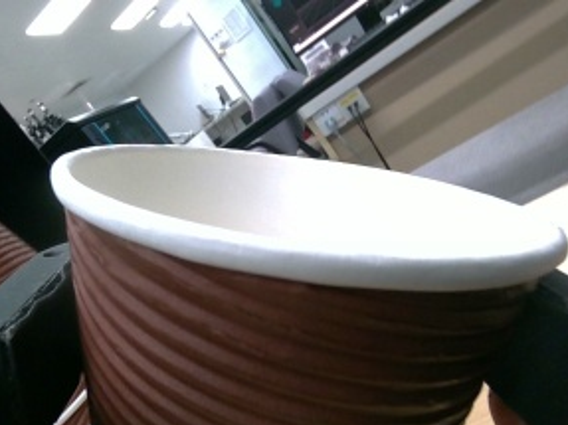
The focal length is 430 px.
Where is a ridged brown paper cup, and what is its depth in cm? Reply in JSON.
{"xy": [297, 327], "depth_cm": 5.0}
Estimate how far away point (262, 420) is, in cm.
5.5
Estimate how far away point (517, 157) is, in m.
1.705
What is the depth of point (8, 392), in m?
0.065
